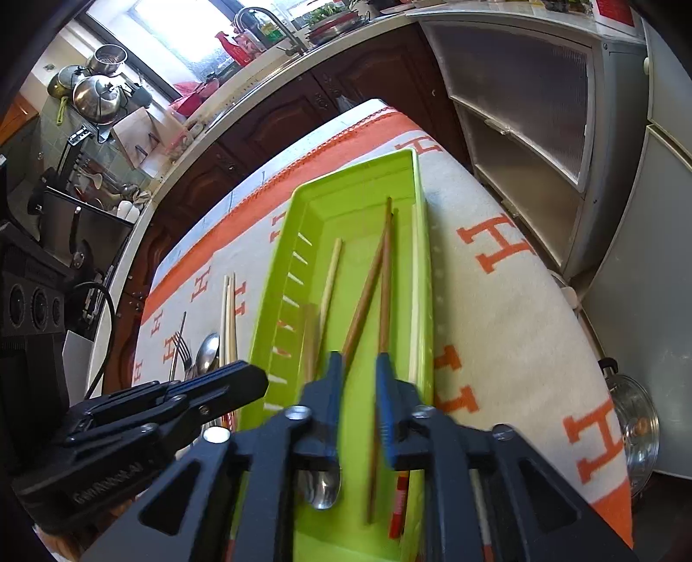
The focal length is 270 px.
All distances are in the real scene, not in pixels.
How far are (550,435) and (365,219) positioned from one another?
0.219m

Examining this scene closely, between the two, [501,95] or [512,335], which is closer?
[512,335]

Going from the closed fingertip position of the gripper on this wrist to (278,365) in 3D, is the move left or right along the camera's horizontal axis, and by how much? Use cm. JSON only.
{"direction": "left", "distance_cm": 5.8}

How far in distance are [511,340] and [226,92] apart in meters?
1.473

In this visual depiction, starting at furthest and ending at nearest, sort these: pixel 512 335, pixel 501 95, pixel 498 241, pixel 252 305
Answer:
pixel 501 95, pixel 252 305, pixel 498 241, pixel 512 335

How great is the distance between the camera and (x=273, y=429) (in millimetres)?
69

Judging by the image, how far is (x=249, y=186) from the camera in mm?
430

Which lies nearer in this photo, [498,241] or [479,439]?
[479,439]

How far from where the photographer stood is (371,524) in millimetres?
119

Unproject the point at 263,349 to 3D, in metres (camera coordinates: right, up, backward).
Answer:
(-0.065, -0.036, -0.172)

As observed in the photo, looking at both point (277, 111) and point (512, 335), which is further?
point (277, 111)

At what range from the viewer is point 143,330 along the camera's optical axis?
43.5cm

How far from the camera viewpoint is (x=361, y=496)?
5.18 inches

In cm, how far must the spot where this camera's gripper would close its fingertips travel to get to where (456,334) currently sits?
6.6

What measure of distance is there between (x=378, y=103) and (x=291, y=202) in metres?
0.287

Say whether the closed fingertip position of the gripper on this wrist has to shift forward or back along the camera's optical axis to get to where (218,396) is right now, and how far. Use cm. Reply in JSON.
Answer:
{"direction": "back", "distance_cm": 2.8}

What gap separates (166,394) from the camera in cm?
9.4

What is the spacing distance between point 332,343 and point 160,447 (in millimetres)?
142

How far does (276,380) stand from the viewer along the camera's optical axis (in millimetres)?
174

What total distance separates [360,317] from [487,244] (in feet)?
0.345

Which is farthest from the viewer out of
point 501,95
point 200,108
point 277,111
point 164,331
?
point 200,108

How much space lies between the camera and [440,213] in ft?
0.653

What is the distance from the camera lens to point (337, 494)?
0.441 ft

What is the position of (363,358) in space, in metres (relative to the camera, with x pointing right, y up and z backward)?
(0.004, -0.042, -0.177)

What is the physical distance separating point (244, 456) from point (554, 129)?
0.618 metres

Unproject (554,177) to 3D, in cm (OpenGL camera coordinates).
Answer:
(44.0, 26.7, -42.4)

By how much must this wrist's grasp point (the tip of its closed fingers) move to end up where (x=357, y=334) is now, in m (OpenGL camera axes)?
(-0.001, 0.010, -0.055)
